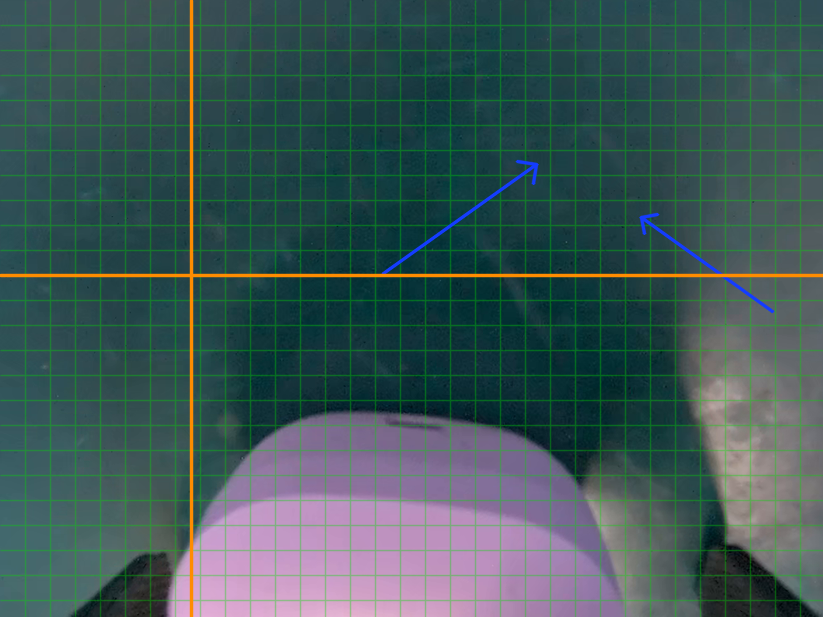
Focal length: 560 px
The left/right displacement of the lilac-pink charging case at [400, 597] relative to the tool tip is 8 millimeters to the left.
